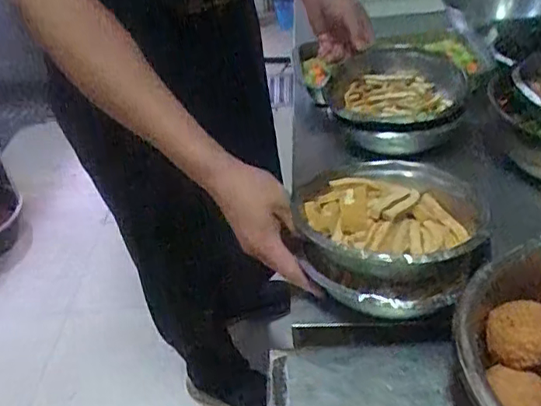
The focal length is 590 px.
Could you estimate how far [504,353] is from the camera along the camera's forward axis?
0.50 m

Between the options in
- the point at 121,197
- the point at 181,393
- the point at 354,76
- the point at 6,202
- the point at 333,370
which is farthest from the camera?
the point at 6,202

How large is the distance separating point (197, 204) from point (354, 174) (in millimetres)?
442

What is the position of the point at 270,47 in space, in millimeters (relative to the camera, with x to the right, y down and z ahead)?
(2, -686, 2627)

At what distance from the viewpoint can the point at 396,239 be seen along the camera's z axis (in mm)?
614

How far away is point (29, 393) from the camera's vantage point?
171.6 cm

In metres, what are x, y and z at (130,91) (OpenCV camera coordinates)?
(-0.151, -0.121, 0.643)

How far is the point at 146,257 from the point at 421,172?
74.1cm

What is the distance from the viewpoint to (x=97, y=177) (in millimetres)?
997

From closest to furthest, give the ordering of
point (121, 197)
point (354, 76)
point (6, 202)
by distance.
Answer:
point (354, 76)
point (121, 197)
point (6, 202)

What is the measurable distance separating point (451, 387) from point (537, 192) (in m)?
0.30

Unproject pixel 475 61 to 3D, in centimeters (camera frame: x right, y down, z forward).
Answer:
(37.2, -25.8, 108.2)

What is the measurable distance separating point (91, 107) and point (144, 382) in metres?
0.93

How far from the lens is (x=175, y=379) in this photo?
1429mm

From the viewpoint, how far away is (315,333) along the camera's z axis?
631 millimetres

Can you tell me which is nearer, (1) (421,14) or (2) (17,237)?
(1) (421,14)

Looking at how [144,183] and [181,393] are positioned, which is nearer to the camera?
[144,183]

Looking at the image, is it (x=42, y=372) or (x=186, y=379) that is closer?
(x=186, y=379)

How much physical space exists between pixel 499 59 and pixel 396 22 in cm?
19.4

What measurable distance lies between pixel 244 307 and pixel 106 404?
44.0 cm

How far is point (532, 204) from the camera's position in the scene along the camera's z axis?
2.421 feet

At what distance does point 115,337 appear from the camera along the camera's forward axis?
160.1 centimetres

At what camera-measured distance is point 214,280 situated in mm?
1314
